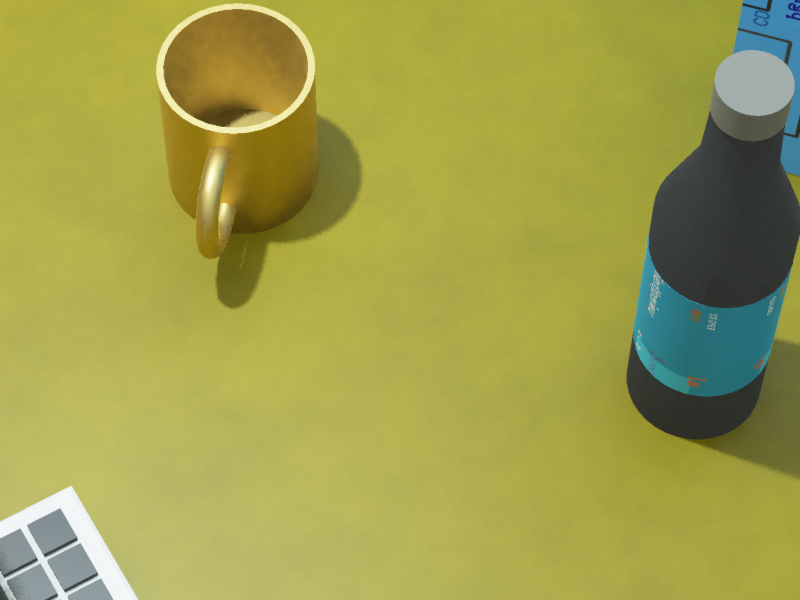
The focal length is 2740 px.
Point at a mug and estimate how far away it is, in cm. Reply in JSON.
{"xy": [235, 90], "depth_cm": 128.0}
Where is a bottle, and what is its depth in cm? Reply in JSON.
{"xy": [718, 260], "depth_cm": 108.6}
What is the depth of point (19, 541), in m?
1.164
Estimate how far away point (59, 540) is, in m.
1.165
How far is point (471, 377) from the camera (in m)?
1.226
